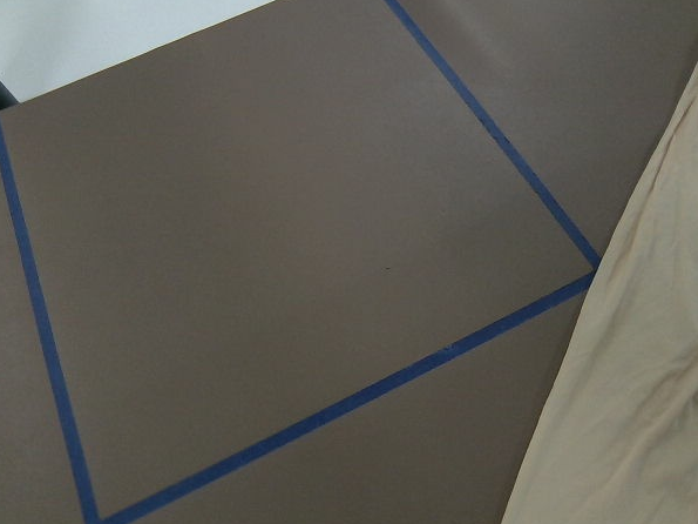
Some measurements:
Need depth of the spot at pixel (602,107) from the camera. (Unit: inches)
~18.9 inches.

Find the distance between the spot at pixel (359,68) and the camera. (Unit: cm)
~51.4 centimeters.

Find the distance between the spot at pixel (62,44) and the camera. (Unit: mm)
~695 millimeters.

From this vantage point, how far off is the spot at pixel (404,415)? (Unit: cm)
~37.9 centimeters.

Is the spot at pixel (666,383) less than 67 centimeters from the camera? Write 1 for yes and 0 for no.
1

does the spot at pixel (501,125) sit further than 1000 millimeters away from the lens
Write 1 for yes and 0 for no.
0

